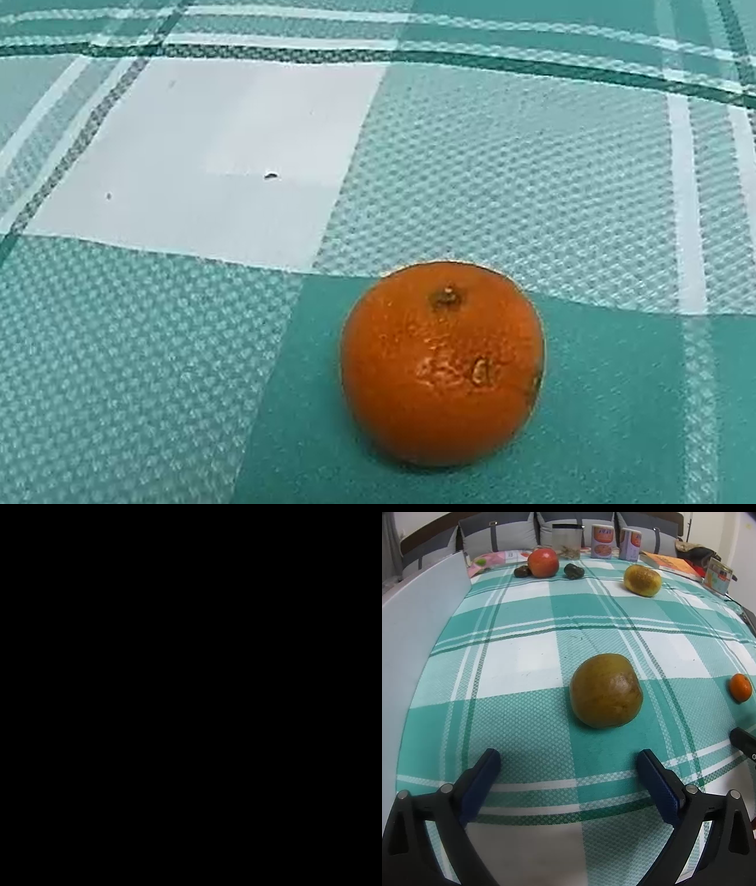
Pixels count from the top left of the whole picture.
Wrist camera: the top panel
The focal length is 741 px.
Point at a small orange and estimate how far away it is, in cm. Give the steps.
Position in the image: (441, 361)
Opposite edges: (443, 261), (443, 467)
Apparent size = 467 − 261 = 206 px
True size ≈ 3.2 cm
Distance from the camera = focal length × true size / apparent size = 741 × 3.2 / 206 = 11.5 cm
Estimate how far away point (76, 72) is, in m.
0.194
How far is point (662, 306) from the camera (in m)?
0.140
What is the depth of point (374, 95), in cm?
18.0
